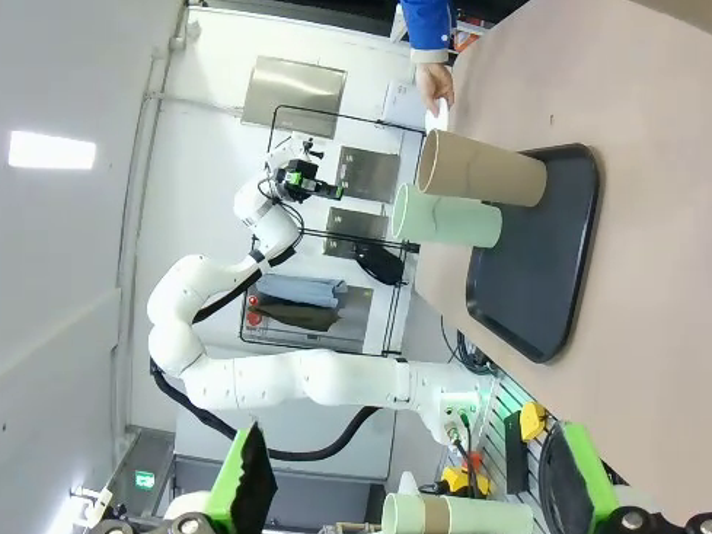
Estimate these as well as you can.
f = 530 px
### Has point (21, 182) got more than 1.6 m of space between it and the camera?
Yep.

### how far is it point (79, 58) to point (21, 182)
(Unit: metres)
0.89

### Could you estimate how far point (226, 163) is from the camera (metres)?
4.31

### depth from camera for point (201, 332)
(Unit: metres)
4.42

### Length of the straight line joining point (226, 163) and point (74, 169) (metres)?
1.45

